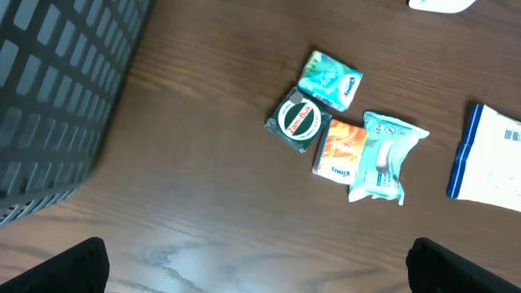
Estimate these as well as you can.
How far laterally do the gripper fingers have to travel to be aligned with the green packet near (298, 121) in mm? 56 millimetres right
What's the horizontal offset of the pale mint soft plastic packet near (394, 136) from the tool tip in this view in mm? 179 millimetres right
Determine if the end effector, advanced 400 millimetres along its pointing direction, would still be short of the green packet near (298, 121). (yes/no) no
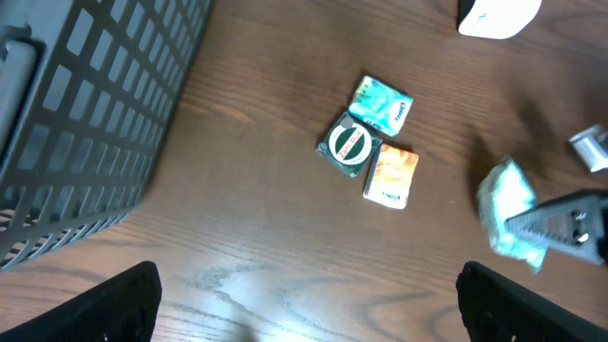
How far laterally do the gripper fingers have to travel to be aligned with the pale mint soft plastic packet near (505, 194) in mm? 225 millimetres right
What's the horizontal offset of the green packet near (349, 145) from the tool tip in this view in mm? 55 millimetres right
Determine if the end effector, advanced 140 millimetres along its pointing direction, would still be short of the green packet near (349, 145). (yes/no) yes
